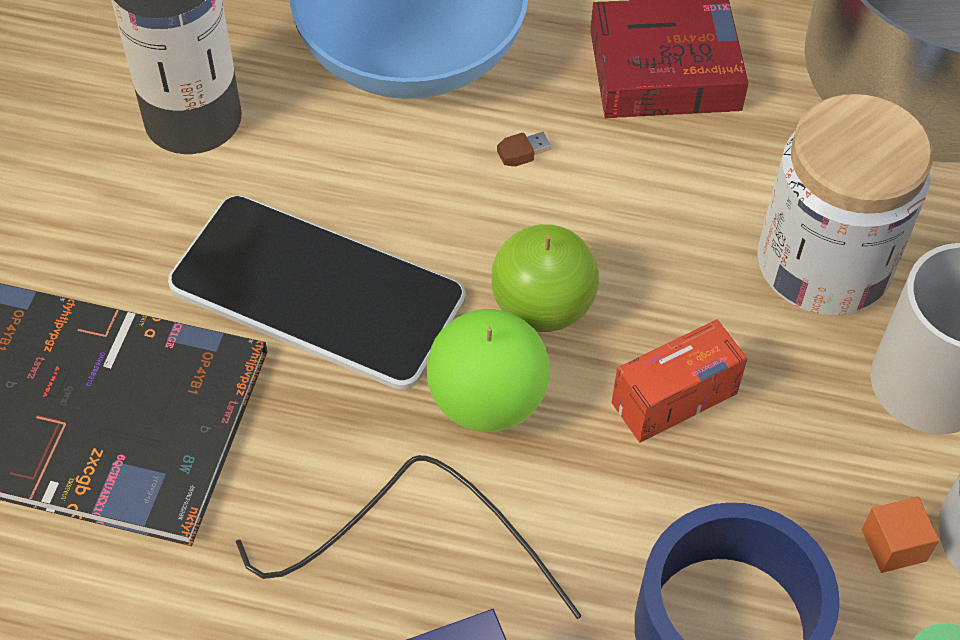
Measured from the camera, the spot at [942, 35] is 98.6 centimetres away.
Between the box at [678, 380] and the USB stick at [522, 148], the one more in the foreground is the box.
The jar at [844, 203] lies at roughly 78.7 centimetres from the camera.
